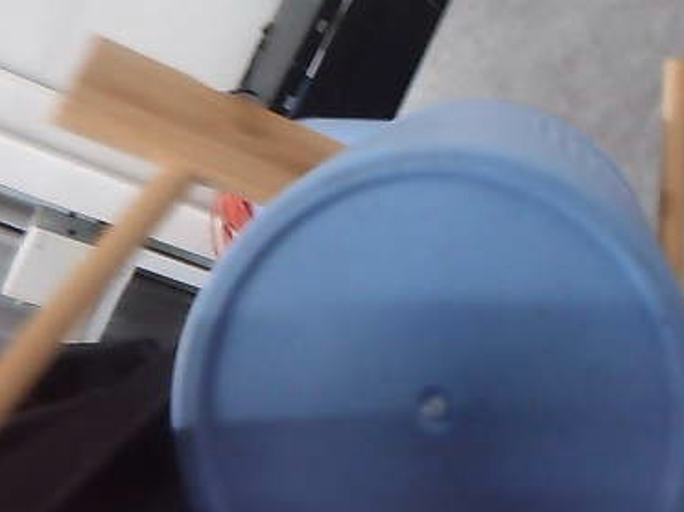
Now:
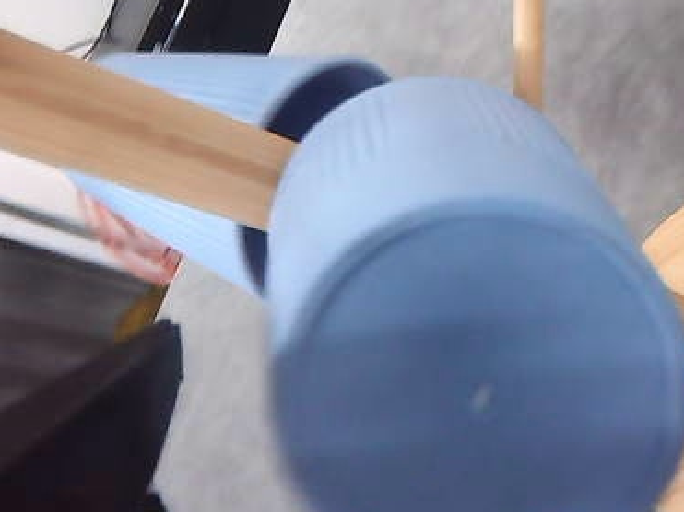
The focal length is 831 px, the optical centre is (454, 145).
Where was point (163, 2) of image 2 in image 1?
[298, 58]
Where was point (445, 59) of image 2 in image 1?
[575, 122]
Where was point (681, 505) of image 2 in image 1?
out of view
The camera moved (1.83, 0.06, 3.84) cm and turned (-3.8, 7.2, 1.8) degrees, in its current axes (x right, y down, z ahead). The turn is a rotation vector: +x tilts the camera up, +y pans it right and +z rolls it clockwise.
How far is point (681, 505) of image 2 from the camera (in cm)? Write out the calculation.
In image 1: out of view, so can't triangulate
Depth by eye ≈ 33.8 cm
